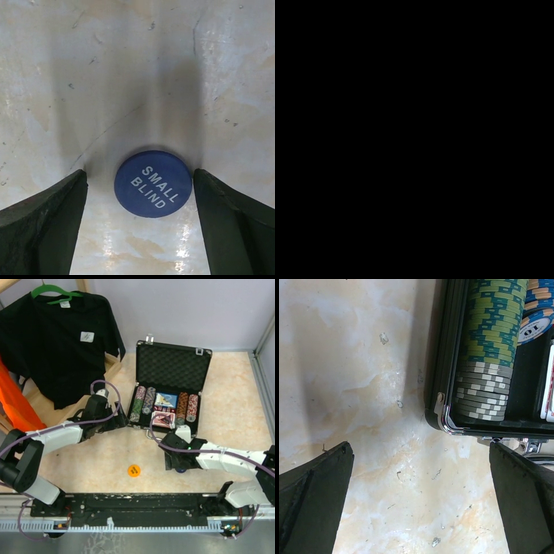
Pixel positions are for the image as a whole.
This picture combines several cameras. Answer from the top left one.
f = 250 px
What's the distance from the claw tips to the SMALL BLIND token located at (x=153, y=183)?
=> 1 cm
